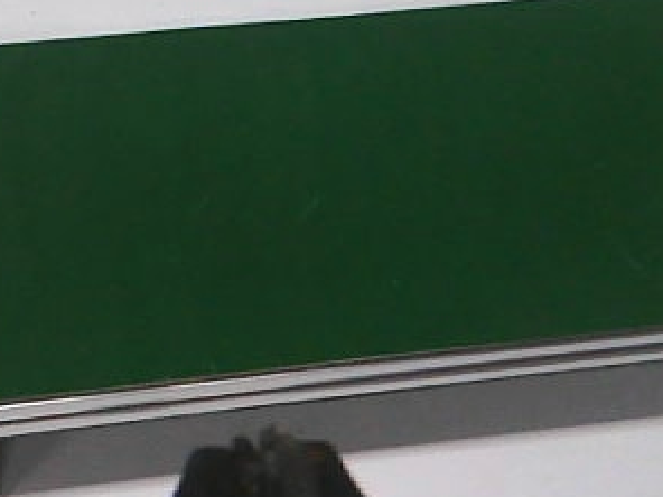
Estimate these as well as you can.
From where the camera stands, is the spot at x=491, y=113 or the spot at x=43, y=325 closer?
The spot at x=43, y=325
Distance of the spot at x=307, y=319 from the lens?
34.7cm
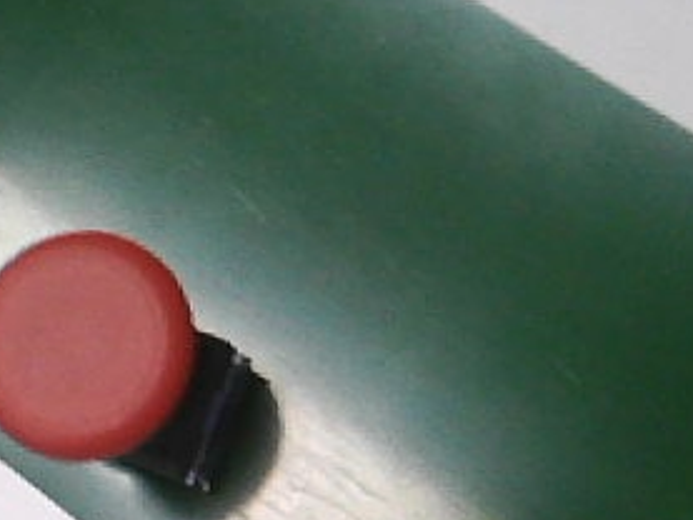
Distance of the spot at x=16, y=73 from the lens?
29.6cm
